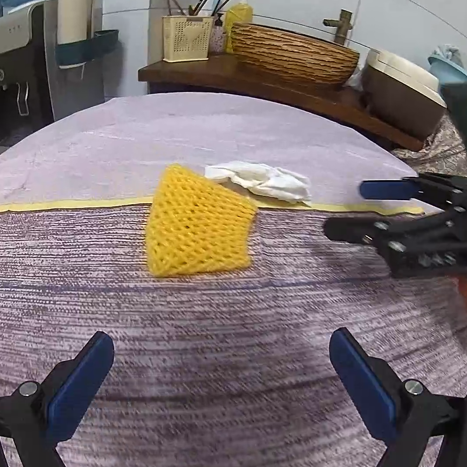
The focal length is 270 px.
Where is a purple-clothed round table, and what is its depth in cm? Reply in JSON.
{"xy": [90, 312], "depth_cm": 16.2}
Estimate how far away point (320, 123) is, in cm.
39.7
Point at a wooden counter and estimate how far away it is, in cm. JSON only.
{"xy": [265, 85], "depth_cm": 53.7}
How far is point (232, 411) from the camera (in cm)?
13.7
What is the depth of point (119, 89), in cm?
67.7
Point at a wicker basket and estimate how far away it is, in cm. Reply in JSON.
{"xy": [291, 56], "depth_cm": 49.5}
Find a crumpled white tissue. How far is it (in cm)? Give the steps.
Pixel: (265, 179)
Opposite edges: (205, 167), (309, 190)
Size in pixels = sqrt((309 - 205)^2 + (190 - 167)^2) = 107 px
Real size: about 10.0 cm
Distance = focal length * real size / size in pixels = 270 * 10.0 / 107 = 25.2 cm
